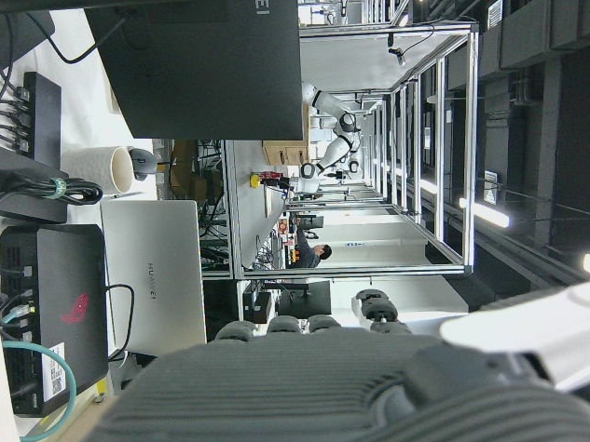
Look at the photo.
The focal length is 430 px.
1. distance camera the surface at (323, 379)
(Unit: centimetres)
Its depth is about 8.5 cm.
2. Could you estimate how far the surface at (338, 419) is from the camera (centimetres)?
7.6 cm, roughly.
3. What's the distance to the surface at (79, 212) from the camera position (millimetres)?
The camera is 751 mm from the surface at (79, 212).
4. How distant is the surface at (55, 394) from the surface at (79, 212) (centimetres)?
Roughly 29.9 cm in a straight line.
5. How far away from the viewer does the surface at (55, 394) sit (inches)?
Roughly 23.9 in.
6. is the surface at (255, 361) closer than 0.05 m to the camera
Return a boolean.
false
